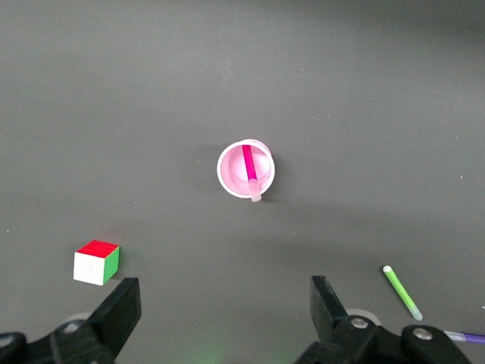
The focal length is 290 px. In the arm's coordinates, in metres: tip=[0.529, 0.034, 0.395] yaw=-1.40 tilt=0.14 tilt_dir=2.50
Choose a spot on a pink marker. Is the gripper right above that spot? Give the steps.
Pink marker: at (255, 191)
Spot straight below the gripper: (257, 188)
Offset right in the picture ≈ -0.004 m
Offset up in the picture ≈ -0.002 m
Picture right, in the arm's axes = (cos(yaw), sin(yaw)) = (cos(-1.40), sin(-1.40)) = (0.170, -0.985)
Picture up, in the arm's axes = (-sin(yaw), cos(yaw)) = (0.985, 0.170)
Move = offset right × picture right + offset up × picture up = -0.004 × (0.170, -0.985) + (-0.002) × (0.985, 0.170) = (-0.003, 0.004) m
Target = tip + move = (0.529, 0.034) + (-0.003, 0.004) = (0.526, 0.038) m
Distance to move = √((-0.003)² + 0.004²) = 0.005 m
Lined up (within 0.02 m)? 0.005 < 0.02, so yes
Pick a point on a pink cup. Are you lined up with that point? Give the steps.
Pink cup: at (231, 166)
Spot straight below the gripper: (257, 188)
Offset right in the picture ≈ -0.051 m
Offset up in the picture ≈ 0.028 m
Picture right, in the arm's axes = (cos(yaw), sin(yaw)) = (cos(-1.40), sin(-1.40)) = (0.170, -0.985)
Picture up, in the arm's axes = (-sin(yaw), cos(yaw)) = (0.985, 0.170)
Move = offset right × picture right + offset up × picture up = -0.051 × (0.170, -0.985) + 0.028 × (0.985, 0.170) = (0.019, 0.055) m
Target = tip + move = (0.529, 0.034) + (0.019, 0.055) = (0.548, 0.089) m
Distance to move = √(0.019² + 0.055²) = 0.058 m
Lined up (within 0.02 m)? 0.058 ≥ 0.02, so no
